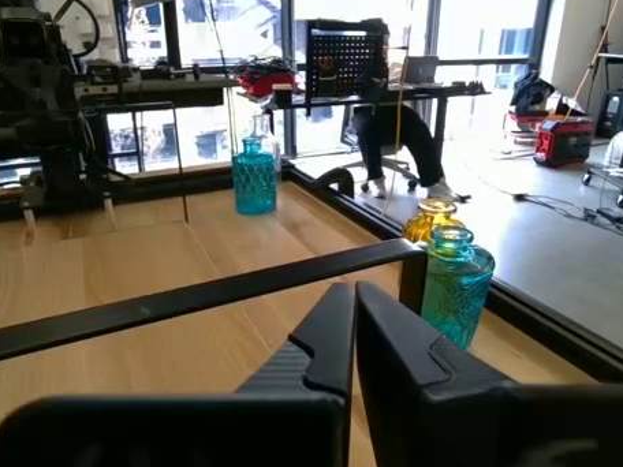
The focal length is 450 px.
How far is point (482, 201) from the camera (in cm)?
329.1
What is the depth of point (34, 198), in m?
0.663
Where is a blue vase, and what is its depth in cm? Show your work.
Pixel: (256, 182)
Endpoints: (232, 165), (275, 165)
Apparent span = 275 - 232 = 43 px
Physical span ≈ 6.3 cm
Depth = focal length · physical span / apparent span = 450 · 6.3 / 43 = 65.9 cm
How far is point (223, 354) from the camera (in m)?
0.299
